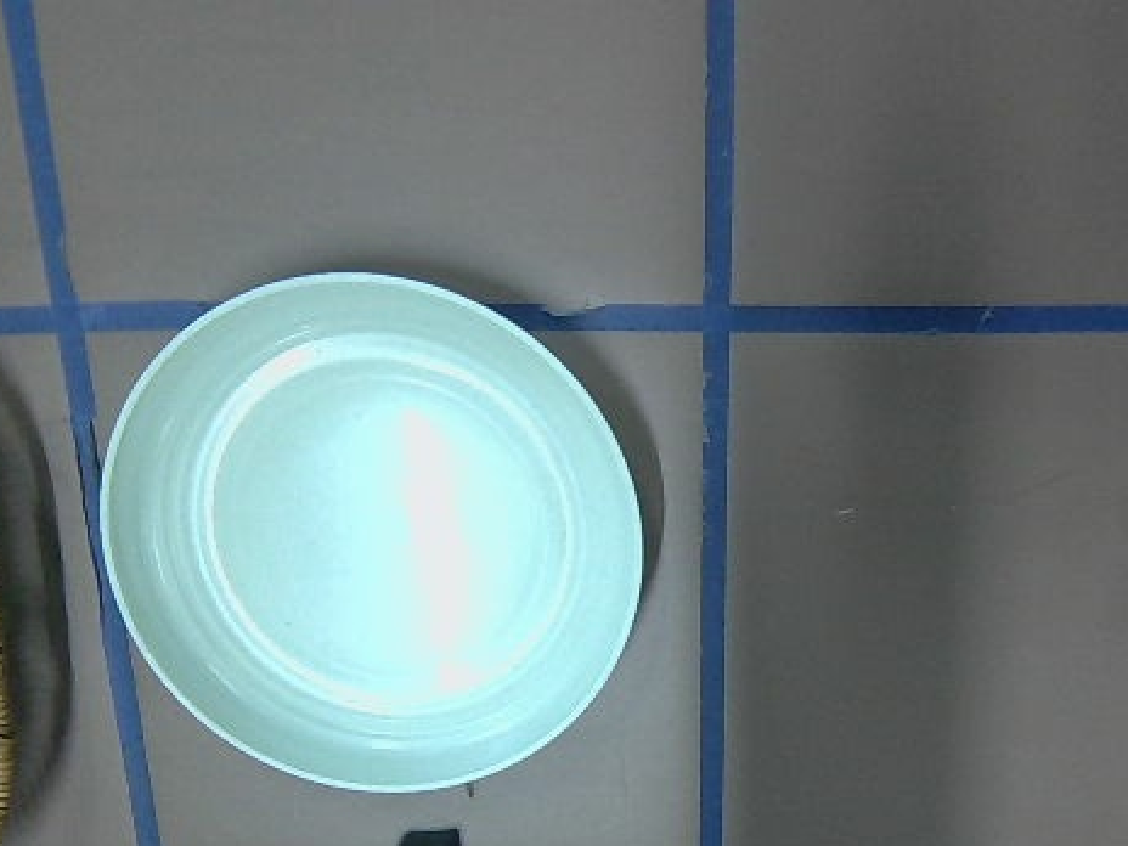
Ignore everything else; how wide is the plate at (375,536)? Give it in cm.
about 19.8 cm
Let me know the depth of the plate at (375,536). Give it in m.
about 0.438 m
